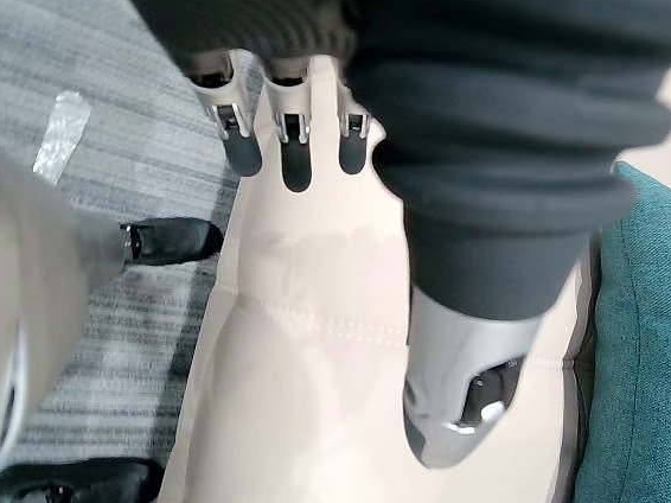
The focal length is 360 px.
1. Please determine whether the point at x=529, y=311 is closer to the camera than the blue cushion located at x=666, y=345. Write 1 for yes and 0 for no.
1
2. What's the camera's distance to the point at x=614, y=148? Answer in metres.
0.048 m
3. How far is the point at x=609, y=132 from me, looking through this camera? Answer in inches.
1.8 in
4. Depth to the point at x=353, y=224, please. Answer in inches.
9.4 in
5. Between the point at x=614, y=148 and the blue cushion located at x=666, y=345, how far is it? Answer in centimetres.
29.4 cm
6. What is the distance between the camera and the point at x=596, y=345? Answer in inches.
11.7 in
